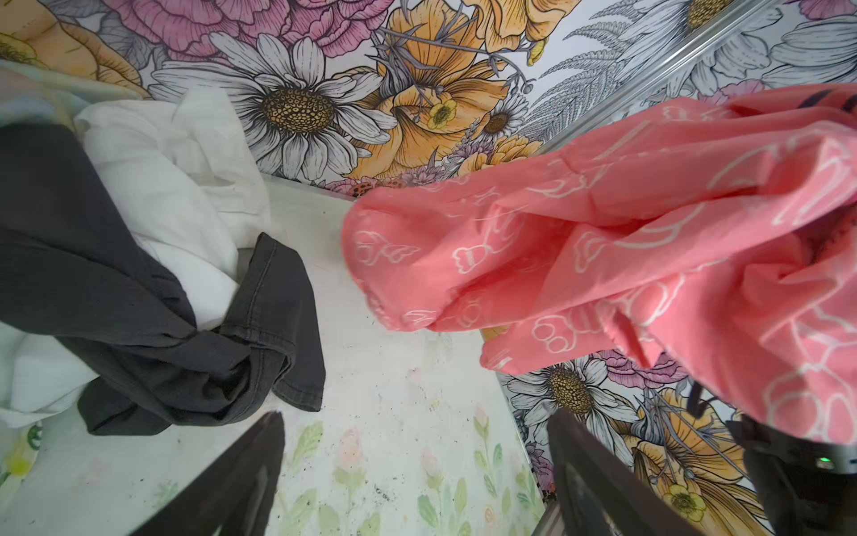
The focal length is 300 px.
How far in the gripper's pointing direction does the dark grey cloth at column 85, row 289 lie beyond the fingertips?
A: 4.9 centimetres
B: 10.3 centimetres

B

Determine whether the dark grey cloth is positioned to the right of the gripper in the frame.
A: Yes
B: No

B

